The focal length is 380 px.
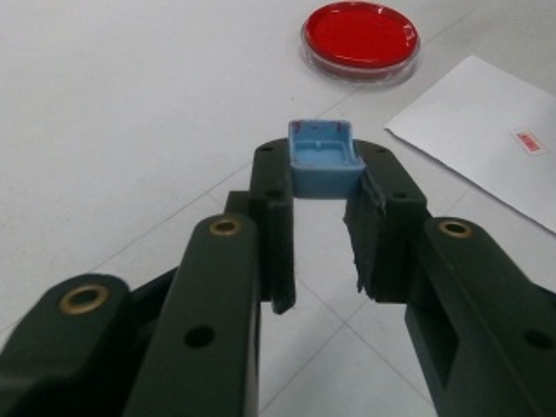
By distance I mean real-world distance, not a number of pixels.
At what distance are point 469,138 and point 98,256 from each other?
0.204m

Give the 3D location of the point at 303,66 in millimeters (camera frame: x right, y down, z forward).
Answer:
(17, -95, 251)

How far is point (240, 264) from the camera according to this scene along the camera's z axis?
0.205 ft

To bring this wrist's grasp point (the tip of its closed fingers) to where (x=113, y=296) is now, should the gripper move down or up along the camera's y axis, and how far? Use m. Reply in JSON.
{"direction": "down", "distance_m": 0.018}

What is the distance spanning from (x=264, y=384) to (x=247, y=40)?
0.226 m

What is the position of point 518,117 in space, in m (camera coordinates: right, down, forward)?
(0.146, -0.056, 0.222)

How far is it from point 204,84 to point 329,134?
174 mm

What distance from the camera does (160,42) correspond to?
0.267 m

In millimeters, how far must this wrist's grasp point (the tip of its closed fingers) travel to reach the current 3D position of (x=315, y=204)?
80

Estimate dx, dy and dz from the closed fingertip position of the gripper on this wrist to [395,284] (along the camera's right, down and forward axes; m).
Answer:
(0.014, 0.020, -0.033)

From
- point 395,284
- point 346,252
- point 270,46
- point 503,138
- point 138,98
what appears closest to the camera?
point 395,284

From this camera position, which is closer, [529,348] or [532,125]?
[529,348]

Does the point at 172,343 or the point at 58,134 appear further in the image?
the point at 58,134

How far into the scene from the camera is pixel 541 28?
281mm

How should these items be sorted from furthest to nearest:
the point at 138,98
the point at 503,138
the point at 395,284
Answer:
the point at 138,98 > the point at 503,138 > the point at 395,284

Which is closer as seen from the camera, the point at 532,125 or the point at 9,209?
the point at 9,209

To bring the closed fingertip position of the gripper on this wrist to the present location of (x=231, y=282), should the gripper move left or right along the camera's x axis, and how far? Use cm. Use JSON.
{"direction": "left", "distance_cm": 1.6}

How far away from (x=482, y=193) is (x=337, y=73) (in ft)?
0.375

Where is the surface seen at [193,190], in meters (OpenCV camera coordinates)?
(-0.042, -0.009, 0.193)

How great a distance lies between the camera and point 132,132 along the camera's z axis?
0.708ft

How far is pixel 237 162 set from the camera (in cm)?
20.3

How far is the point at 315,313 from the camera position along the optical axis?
0.510 ft

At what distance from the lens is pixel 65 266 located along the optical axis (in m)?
0.168

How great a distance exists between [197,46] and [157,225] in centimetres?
14.7

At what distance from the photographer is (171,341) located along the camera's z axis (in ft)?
0.155

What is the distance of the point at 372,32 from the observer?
254 millimetres

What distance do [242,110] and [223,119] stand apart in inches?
0.52
